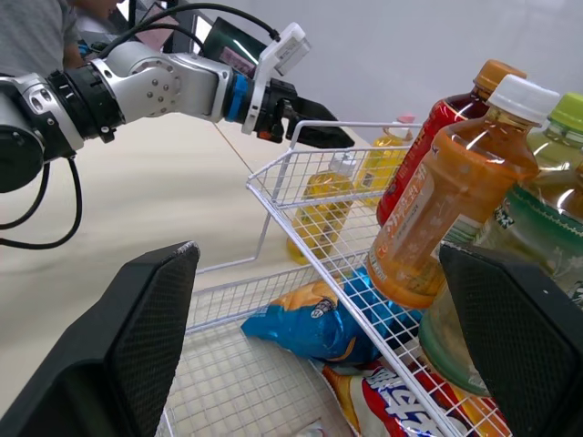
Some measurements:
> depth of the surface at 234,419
28.9 cm
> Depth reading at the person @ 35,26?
88.4 cm
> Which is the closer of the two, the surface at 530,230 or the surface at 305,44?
The surface at 530,230
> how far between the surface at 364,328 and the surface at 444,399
12.3 cm
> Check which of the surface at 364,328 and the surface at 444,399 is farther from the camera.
The surface at 444,399
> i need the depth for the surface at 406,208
22.2 cm
